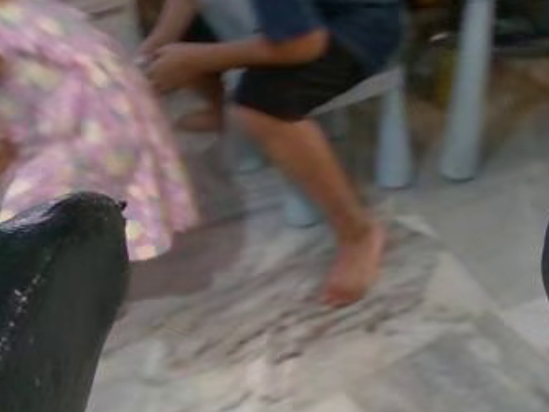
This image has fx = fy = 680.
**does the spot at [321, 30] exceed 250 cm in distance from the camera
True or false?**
false

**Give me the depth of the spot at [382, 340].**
approx. 114.5 cm

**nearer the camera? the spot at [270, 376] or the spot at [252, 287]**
the spot at [270, 376]

